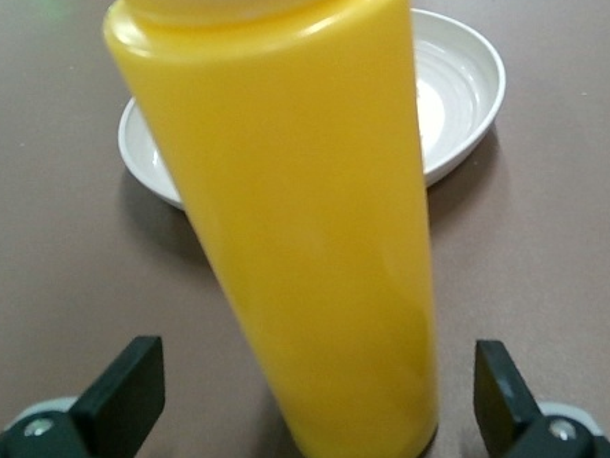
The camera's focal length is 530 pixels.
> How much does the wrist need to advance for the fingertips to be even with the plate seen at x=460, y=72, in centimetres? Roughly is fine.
Around 14 cm
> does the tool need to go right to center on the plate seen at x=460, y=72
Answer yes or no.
Yes
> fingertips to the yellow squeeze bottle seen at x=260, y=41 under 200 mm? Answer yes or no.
Yes
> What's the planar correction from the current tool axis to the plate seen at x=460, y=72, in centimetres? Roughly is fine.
Right by 7 cm, up by 9 cm
